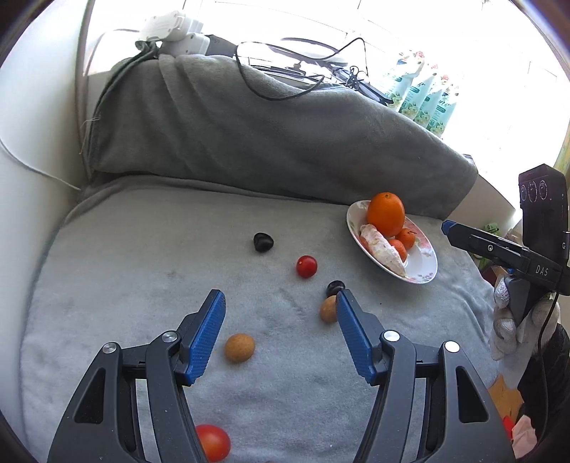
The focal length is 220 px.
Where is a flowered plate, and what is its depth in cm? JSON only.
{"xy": [420, 264], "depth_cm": 30.6}
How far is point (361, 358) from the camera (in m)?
0.070
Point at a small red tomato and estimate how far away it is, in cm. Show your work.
Position in the image: (307, 263)
Edge pixels: (306, 255), (306, 278)
Apparent size = 278 − 255 = 23 px
Real size ≈ 2.7 cm
Depth = focal length × real size ÷ apparent size = 220 × 2.7 ÷ 23 = 25.8 cm
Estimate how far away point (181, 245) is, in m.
0.238
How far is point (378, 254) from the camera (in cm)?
26.4
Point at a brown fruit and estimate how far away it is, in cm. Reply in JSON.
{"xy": [240, 346], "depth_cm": 16.1}
